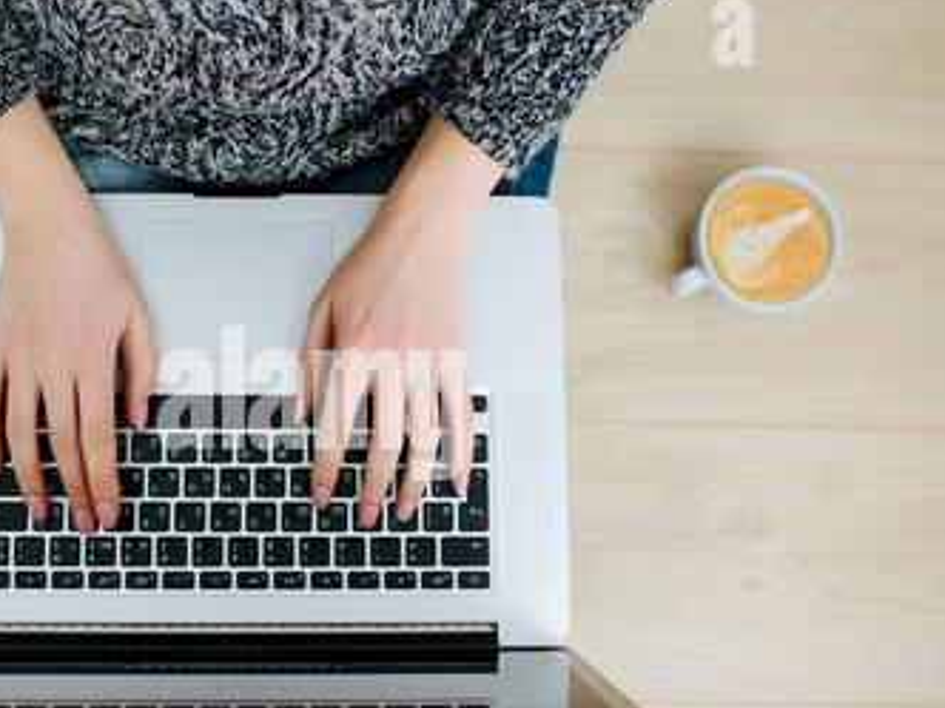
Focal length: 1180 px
1. Could you tell me the width of the white coffee cup? (in centimetres) Return JSON.
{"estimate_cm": 8.7}
2. How far off is the white coffee cup from whoever took this picture? (in centimetres) Return JSON.
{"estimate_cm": 70.9}
3. Camera-to-laptop located at (231, 544) range? (in centimetres) Return JSON.
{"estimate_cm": 55.0}
4. What is the depth value of the laptop hinge? (in centimetres) Return JSON.
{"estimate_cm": 54.1}
